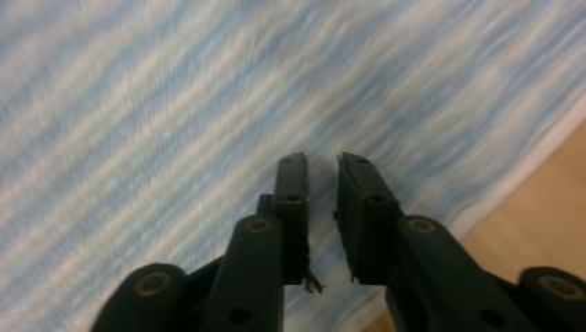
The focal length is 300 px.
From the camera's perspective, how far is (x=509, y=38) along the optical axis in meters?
0.12

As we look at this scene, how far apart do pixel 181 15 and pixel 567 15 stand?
160mm

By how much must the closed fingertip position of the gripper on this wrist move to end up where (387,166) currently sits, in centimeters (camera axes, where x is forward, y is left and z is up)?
(0.8, -2.9, 0.6)

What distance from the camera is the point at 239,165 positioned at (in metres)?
0.12

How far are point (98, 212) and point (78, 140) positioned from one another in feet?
0.10

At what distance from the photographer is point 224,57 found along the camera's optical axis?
12.6cm

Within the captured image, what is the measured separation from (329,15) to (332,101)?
36mm

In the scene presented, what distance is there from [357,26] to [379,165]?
5.8cm

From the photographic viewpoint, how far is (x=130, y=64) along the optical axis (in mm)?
127

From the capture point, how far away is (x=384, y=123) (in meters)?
0.12

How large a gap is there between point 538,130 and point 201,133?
137mm

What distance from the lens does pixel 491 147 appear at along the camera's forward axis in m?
0.12

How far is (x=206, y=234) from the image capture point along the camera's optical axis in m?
0.12

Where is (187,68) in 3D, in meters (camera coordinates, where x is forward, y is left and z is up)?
(0.126, 0.044, 0.041)

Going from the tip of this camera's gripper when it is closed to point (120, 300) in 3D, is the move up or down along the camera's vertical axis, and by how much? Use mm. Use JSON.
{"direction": "down", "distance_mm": 17}

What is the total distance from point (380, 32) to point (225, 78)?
2.63 inches

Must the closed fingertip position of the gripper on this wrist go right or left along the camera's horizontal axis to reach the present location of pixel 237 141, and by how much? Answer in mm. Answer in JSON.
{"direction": "left", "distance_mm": 32}

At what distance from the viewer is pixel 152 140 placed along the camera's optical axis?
0.409 ft

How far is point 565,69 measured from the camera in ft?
0.40

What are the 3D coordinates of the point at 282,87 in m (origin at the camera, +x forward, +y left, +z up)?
(0.124, 0.004, 0.032)

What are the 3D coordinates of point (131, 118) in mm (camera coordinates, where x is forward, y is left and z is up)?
(125, 67, 20)

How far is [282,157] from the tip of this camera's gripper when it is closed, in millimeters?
19
